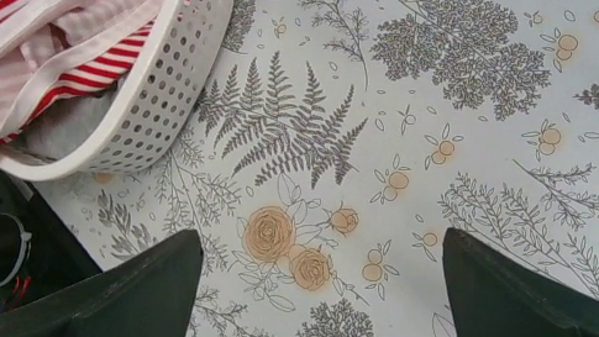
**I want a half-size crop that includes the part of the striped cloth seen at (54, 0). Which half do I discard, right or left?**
right

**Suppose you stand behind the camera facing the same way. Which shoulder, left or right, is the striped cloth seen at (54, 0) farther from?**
right

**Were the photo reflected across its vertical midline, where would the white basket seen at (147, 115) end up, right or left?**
right

